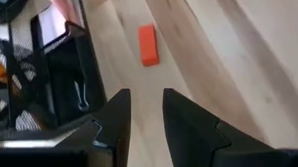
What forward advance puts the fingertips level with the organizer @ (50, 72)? Roughly 19.4 cm
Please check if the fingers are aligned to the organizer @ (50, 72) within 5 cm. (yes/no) No
